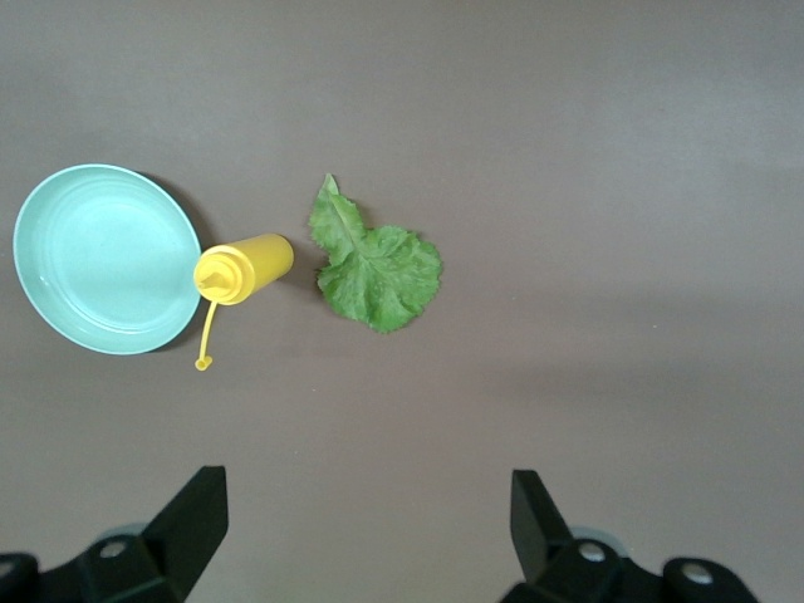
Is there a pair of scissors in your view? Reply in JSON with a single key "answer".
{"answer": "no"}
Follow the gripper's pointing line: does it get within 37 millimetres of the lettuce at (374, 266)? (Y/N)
N
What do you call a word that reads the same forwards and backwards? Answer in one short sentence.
It is called a palindrome.
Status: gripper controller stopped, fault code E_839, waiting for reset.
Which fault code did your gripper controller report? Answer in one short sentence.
The gripper controller reported fault code E_839.
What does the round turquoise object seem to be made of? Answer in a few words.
Probably plastic.
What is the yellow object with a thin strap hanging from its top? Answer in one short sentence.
It is a squeeze bottle, like those used for mustard.
